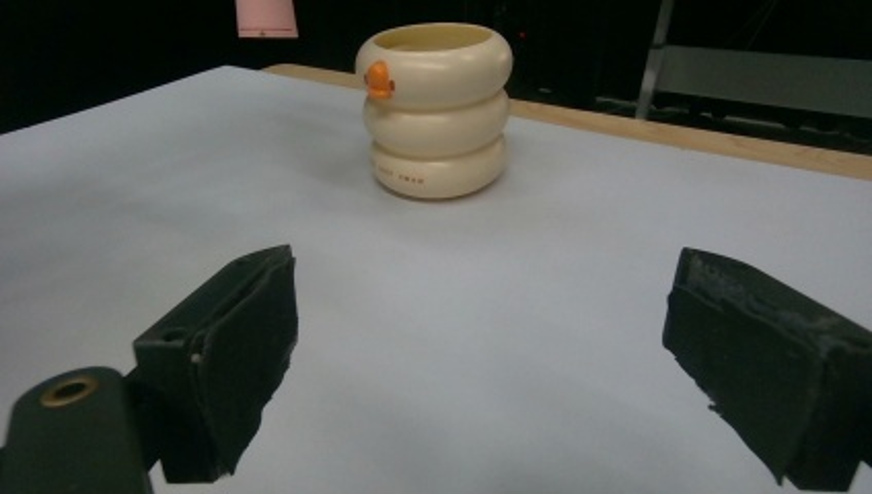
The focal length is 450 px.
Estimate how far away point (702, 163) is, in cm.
34.1
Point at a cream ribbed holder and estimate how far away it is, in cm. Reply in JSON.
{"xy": [434, 66], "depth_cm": 25.9}
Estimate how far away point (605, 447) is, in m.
0.168
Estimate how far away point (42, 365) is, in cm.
21.4
